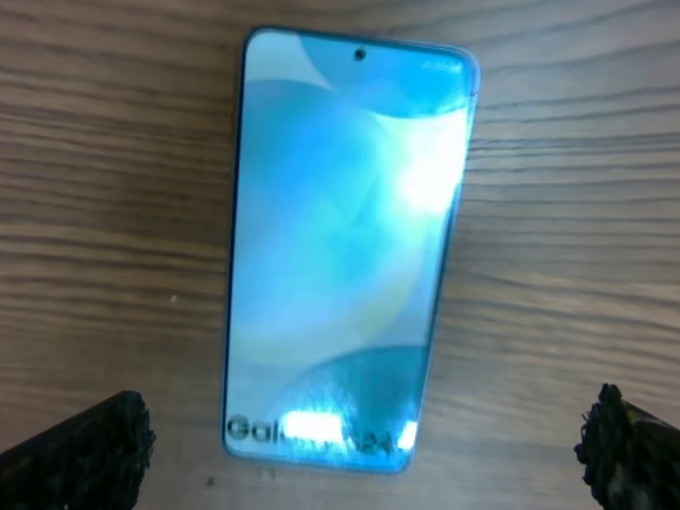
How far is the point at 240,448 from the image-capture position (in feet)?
0.602

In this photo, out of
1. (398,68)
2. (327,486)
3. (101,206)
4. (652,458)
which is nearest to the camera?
(652,458)

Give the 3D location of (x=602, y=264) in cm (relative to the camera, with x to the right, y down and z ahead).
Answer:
(9.9, 0.3, 16.5)

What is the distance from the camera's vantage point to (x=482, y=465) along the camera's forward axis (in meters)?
0.191

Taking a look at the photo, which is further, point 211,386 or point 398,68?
point 211,386

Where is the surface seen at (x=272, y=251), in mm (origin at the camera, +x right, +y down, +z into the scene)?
(-23, -1, 162)

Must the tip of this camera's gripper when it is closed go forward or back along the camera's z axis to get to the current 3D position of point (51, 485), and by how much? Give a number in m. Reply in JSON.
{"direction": "back", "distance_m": 0.023}

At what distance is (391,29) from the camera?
151mm

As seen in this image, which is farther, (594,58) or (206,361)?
(206,361)

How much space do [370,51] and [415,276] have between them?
0.075 m

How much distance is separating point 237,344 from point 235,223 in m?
0.046

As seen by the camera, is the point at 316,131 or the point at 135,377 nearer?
the point at 316,131

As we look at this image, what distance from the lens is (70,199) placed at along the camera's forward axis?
17.4 centimetres

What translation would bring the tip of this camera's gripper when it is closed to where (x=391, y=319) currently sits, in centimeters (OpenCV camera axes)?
(1.2, -1.1, 6.9)

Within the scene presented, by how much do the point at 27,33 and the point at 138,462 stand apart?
14.7 cm

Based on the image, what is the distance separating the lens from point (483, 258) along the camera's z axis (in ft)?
0.552

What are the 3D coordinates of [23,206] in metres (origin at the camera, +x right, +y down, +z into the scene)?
(-0.115, -0.018, 0.176)

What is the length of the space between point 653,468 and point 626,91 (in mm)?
129

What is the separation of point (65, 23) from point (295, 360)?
13.8 cm

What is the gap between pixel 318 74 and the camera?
0.146 meters

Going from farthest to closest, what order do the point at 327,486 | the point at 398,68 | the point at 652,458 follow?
1. the point at 327,486
2. the point at 398,68
3. the point at 652,458

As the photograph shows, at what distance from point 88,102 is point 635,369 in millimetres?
228

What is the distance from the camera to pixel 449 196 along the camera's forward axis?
0.499 ft

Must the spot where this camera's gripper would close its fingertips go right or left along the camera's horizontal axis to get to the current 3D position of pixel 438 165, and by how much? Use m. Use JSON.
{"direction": "right", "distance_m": 0.026}

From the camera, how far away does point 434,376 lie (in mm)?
182

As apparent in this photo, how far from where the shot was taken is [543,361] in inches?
6.97

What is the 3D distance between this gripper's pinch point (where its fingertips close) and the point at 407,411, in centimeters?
8.4
